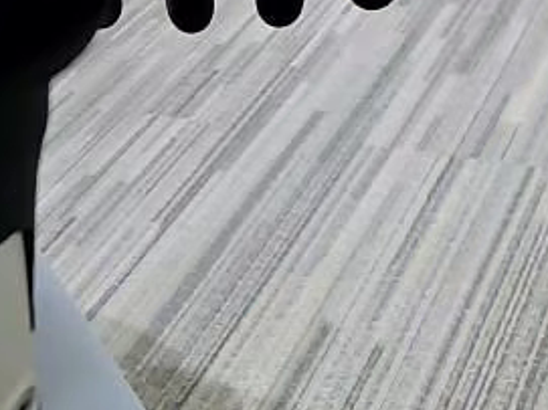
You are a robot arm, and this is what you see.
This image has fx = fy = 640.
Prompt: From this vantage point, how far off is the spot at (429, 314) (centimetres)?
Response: 68.4 centimetres

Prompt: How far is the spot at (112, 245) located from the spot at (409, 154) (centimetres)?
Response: 45.8 centimetres

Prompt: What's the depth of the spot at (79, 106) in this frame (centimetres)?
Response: 132.5 centimetres

